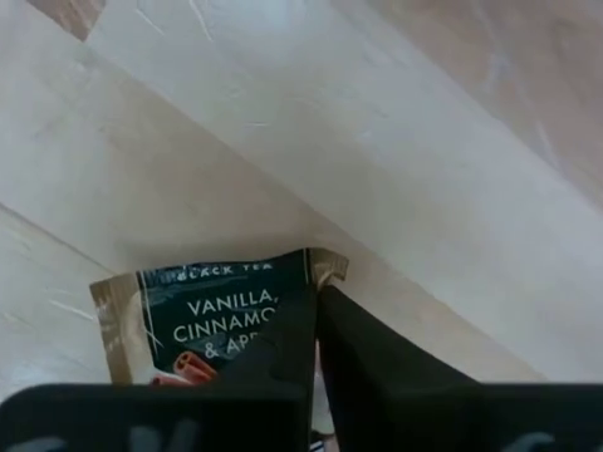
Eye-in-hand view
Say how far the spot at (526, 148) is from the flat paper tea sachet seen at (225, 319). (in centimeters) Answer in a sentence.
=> The vector from the spot at (526, 148) to the flat paper tea sachet seen at (225, 319) has a length of 7.5 cm.
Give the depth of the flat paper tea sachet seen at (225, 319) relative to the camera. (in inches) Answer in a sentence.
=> Relative to the camera, the flat paper tea sachet seen at (225, 319) sits at a depth of 3.5 in.
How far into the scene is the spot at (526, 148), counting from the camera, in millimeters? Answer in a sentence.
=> In this image, the depth of the spot at (526, 148) is roughly 90 mm.
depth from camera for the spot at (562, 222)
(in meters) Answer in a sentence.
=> The spot at (562, 222) sits 0.096 m from the camera.
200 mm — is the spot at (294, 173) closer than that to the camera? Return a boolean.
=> true
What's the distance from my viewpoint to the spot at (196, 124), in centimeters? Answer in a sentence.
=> The estimated depth of the spot at (196, 124) from the camera is 7.9 cm.
